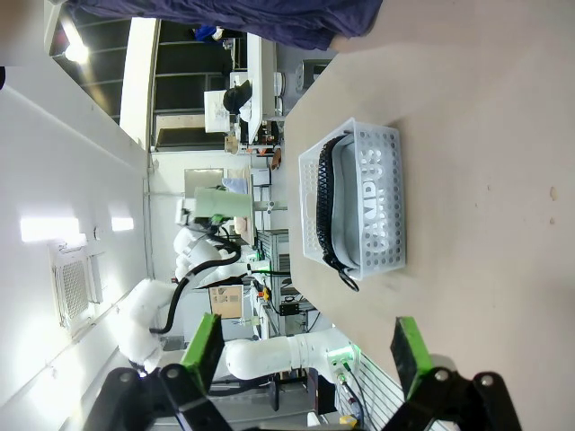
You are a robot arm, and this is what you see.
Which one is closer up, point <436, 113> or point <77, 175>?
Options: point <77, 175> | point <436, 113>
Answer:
point <436, 113>
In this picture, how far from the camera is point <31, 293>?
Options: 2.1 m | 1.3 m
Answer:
2.1 m
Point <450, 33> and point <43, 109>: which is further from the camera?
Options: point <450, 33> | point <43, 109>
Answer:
point <43, 109>
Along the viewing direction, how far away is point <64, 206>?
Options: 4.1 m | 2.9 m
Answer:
2.9 m
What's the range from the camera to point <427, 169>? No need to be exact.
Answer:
0.4 m
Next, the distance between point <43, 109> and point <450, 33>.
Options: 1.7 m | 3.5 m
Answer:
3.5 m
